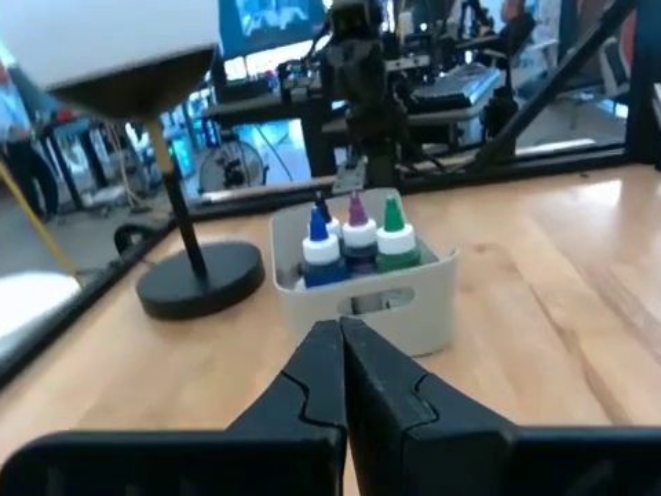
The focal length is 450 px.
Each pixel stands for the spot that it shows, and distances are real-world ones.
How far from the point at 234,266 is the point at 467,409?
45.3cm

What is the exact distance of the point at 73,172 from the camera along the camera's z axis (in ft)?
12.928

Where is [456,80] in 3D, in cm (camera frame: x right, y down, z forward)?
(29.1, -39.1, 107.3)

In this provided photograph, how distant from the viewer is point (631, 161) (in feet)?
2.174

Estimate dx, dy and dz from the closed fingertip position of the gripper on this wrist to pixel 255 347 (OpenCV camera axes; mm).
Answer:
(-69, 69, 287)

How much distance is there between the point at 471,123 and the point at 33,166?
4.052 meters

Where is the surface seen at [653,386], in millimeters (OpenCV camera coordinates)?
(202, 87, 295)

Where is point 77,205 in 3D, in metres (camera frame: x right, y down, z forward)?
(-2.343, -0.390, 3.940)

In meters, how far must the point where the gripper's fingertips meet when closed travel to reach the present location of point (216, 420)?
0.249

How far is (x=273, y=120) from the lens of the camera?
1165 millimetres

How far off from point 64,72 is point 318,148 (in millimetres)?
793

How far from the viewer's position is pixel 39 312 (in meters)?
1.061

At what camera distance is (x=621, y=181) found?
61.4 centimetres

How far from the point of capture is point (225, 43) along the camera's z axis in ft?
3.858

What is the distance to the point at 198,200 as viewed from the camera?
825 millimetres

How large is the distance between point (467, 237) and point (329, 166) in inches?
24.37

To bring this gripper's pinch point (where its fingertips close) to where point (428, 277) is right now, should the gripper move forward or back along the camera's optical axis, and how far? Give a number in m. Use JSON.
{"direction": "forward", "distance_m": 0.202}

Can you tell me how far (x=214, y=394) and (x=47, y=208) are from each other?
4.319 metres

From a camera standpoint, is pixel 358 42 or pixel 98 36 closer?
pixel 98 36

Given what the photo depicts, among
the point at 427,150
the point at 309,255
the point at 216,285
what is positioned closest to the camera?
the point at 309,255

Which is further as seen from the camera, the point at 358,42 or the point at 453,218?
the point at 453,218

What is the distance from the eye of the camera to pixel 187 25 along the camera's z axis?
1.220 feet

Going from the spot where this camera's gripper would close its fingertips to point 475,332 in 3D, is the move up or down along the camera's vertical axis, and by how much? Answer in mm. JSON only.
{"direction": "down", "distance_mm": 48}

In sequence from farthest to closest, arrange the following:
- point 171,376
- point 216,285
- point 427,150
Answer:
point 427,150, point 216,285, point 171,376

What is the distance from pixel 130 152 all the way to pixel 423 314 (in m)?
4.266

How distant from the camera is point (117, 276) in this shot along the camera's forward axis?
0.580m

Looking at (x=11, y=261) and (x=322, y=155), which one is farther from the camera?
(x=11, y=261)
